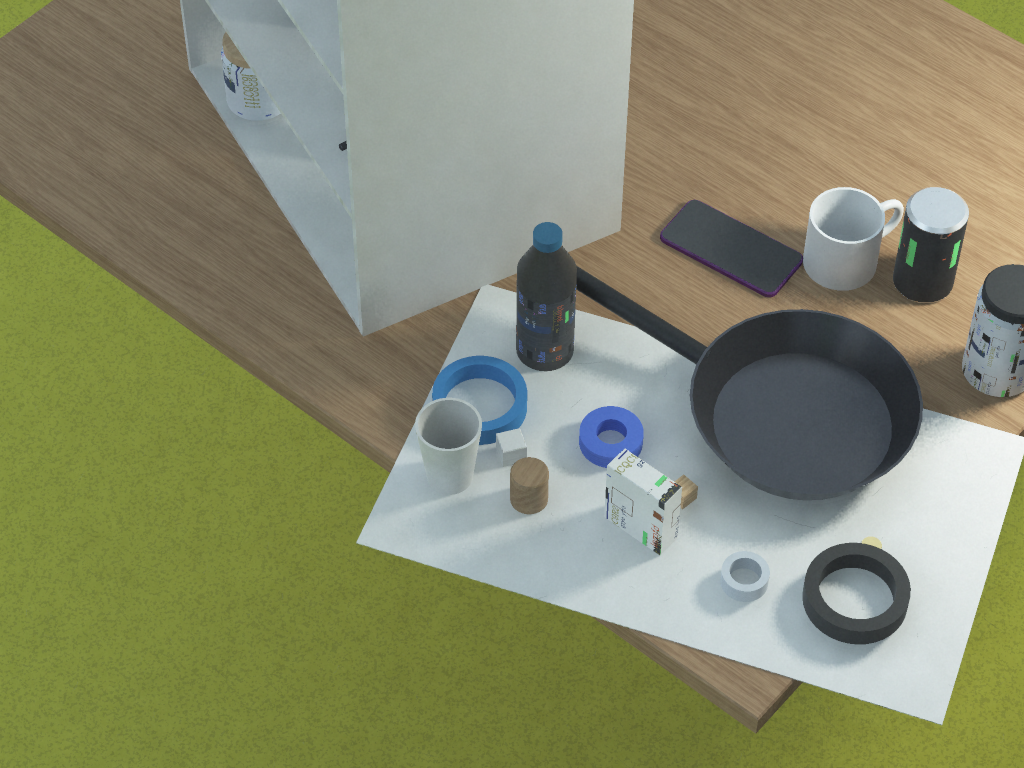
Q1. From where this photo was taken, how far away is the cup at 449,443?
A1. Depth: 2.59 meters.

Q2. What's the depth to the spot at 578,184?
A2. Around 2.71 meters.

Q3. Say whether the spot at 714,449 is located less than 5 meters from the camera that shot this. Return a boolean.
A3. true

